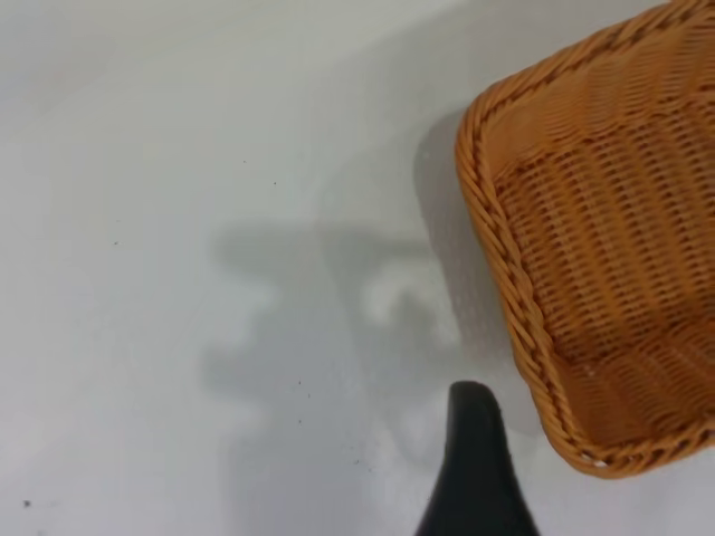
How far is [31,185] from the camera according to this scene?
39.2cm

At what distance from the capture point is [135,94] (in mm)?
395

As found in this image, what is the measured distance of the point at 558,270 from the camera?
386 mm

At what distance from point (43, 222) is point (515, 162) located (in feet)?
0.880

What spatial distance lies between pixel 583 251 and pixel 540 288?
0.104ft

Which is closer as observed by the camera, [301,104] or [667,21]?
[667,21]

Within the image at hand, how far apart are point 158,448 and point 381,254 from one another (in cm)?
17.1

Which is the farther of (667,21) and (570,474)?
(570,474)

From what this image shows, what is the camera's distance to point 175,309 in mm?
396

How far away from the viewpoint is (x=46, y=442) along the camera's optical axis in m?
0.390

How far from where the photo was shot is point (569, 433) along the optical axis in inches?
12.34

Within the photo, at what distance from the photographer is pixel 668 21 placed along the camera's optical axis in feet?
1.028

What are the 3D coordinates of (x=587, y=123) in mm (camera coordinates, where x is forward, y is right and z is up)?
(375, 121, 83)

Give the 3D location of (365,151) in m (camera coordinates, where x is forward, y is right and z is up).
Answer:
(0.406, 0.001, 0.074)

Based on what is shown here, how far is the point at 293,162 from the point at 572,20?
0.186 m

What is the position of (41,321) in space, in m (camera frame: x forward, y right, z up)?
(0.391, -0.183, -0.026)

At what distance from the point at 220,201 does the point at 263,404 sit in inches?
4.77

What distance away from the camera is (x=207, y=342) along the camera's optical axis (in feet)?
1.304

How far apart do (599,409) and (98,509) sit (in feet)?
0.921

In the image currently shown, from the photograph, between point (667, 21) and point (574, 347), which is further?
point (574, 347)

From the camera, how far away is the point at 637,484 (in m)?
0.415
